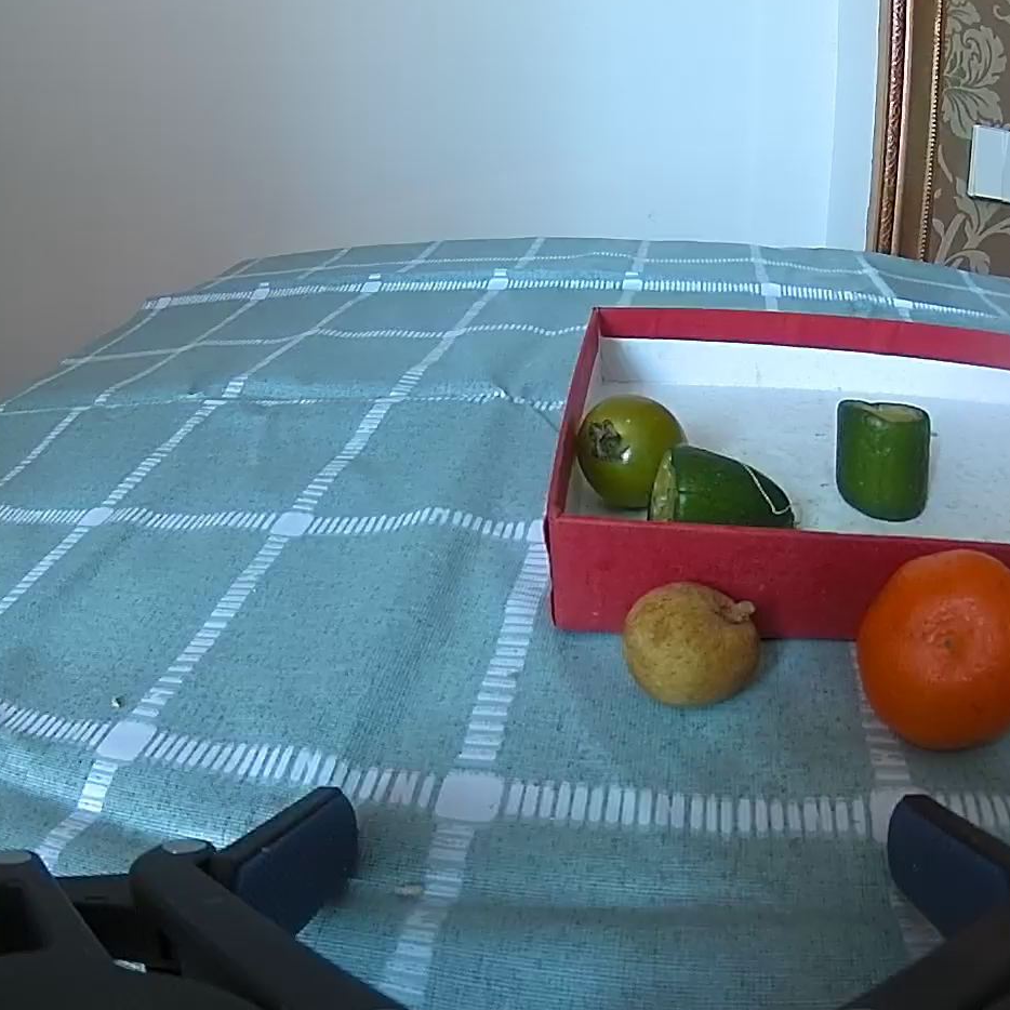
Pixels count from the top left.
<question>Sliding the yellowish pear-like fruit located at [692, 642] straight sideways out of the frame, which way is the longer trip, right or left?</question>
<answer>Left.</answer>
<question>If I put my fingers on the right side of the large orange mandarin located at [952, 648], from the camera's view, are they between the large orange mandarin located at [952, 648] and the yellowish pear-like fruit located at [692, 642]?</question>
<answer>No.</answer>
